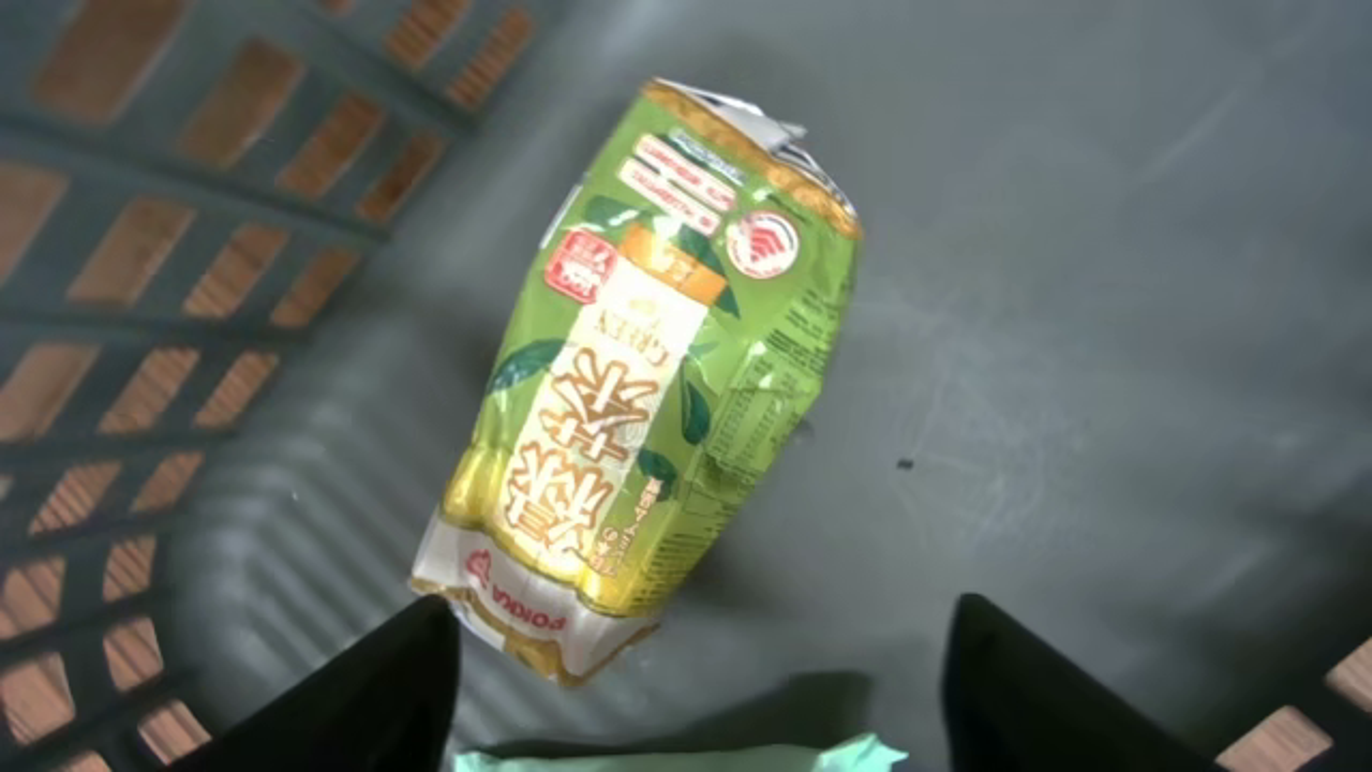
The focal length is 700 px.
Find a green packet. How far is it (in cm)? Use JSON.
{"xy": [682, 297], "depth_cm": 14.9}
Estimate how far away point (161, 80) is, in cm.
11.2
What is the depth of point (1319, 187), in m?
0.16
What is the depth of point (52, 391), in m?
0.14
